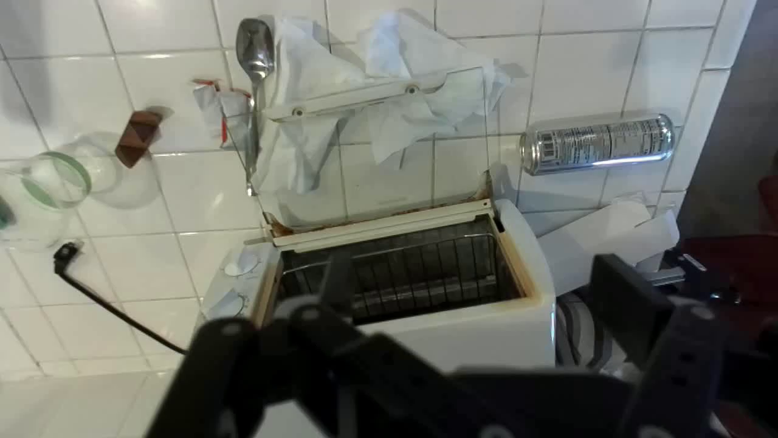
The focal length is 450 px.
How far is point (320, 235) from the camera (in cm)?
55.7
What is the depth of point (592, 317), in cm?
61.3
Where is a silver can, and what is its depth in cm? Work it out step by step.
Pixel: (560, 149)
Endpoints: (521, 153), (675, 135)
Size in the image = √((675 − 521)² + (153 − 135)²) = 155 px
Real size ≈ 16.4 cm
Depth = focal length × real size ÷ size in the image = 450 × 16.4 ÷ 155 = 47.6 cm
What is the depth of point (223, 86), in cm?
48.6
